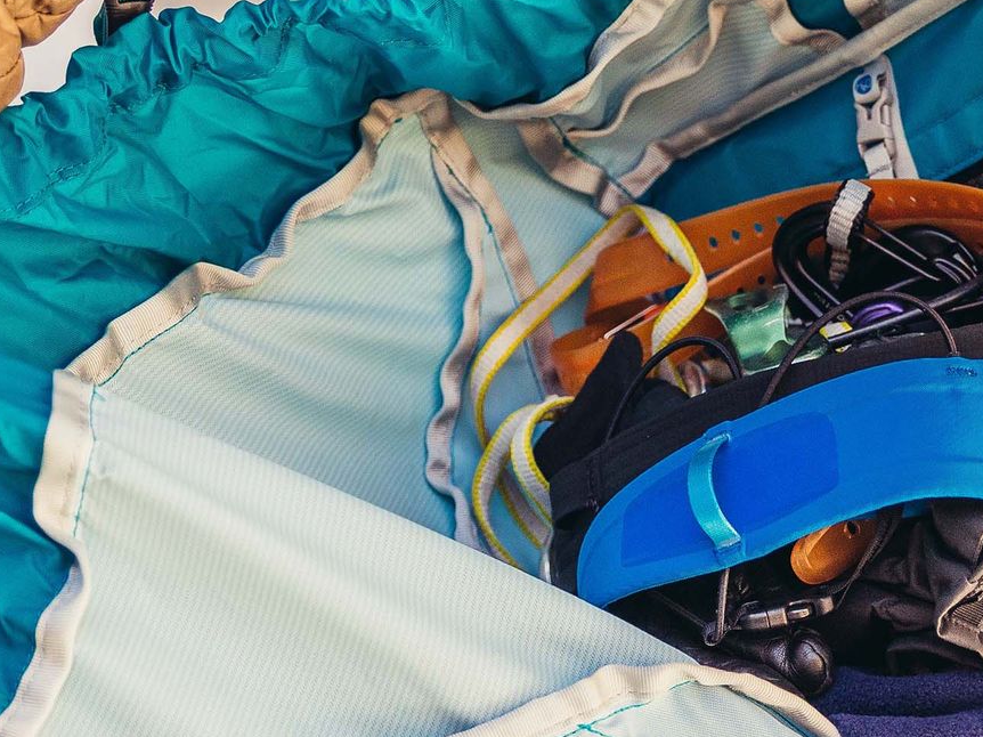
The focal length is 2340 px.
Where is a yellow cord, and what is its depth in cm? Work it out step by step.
Pixel: (527, 420)
Edges: (472, 516), (655, 210)
Apparent size = √((655 − 472)² + (516 − 210)²) = 357 px
Actual size ≈ 11.0 cm
Distance = focal length × actual size ÷ apparent size = 2340 × 11.0 ÷ 357 = 72.1 cm
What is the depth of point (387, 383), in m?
0.734
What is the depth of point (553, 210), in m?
0.777
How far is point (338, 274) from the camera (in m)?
0.733
